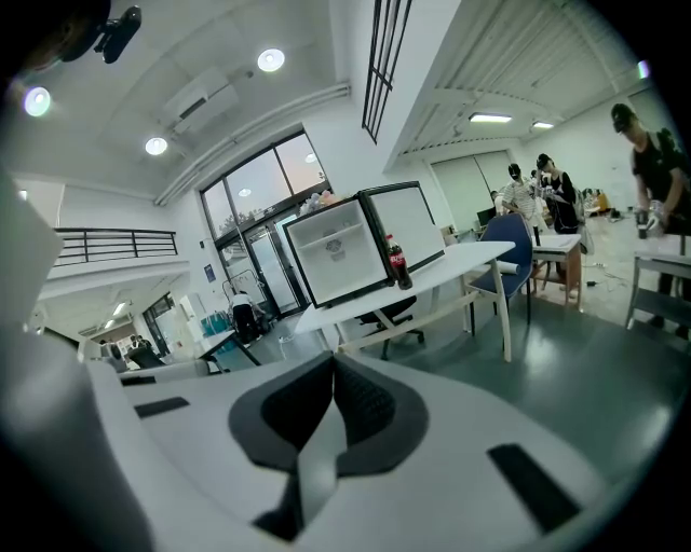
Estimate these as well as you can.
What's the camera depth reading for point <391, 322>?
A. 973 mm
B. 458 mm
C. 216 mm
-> A.
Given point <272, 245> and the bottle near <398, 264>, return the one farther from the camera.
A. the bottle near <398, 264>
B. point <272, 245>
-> B.
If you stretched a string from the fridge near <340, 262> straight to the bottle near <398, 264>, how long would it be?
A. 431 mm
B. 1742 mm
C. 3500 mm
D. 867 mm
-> A.
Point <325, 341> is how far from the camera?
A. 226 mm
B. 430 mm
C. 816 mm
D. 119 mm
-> C.
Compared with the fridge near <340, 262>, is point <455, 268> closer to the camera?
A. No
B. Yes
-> B.
